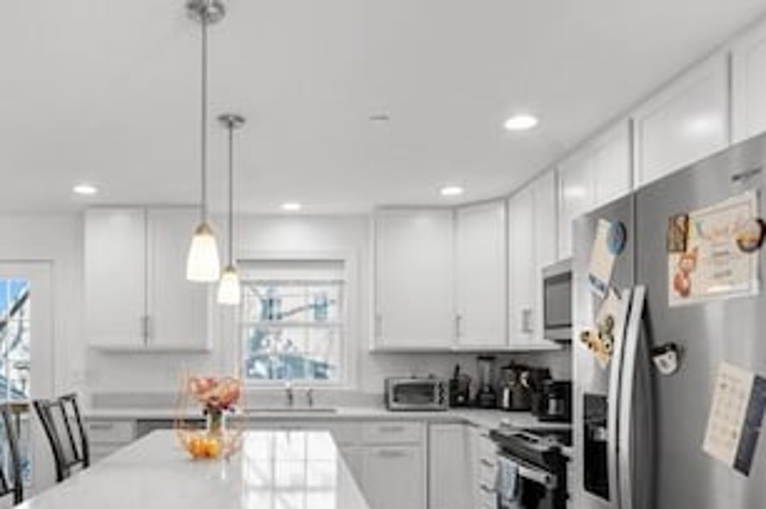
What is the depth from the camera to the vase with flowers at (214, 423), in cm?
310.9
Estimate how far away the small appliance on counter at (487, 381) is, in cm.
542.8
